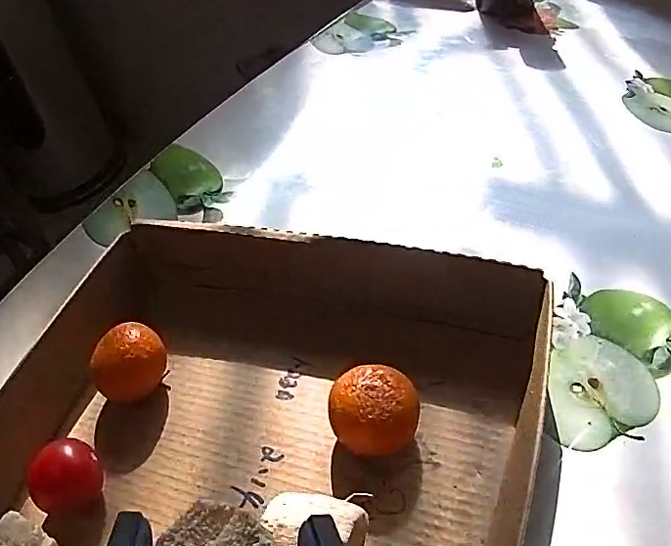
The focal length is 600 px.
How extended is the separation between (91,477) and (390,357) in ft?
0.427

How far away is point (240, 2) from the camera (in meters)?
1.485

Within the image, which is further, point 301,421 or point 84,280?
point 84,280

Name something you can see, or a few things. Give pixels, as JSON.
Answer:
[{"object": "shallow cardboard tray", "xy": [520, 423]}]

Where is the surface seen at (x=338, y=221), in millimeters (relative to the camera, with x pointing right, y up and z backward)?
(2, 28, -327)

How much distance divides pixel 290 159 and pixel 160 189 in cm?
8.5

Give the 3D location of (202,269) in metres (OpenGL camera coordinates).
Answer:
(-0.064, 0.002, -0.287)

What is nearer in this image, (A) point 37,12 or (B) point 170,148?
(B) point 170,148

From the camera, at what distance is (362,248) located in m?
0.249

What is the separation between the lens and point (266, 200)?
1.155 feet

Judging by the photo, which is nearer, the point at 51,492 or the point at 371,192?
the point at 51,492

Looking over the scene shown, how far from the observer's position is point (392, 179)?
347 millimetres

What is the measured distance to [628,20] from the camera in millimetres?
486

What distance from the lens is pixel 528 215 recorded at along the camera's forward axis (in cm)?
30.7

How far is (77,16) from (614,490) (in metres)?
2.028

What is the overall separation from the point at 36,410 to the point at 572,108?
374mm

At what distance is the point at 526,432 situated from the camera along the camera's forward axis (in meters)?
0.189

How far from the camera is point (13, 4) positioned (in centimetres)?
147.5
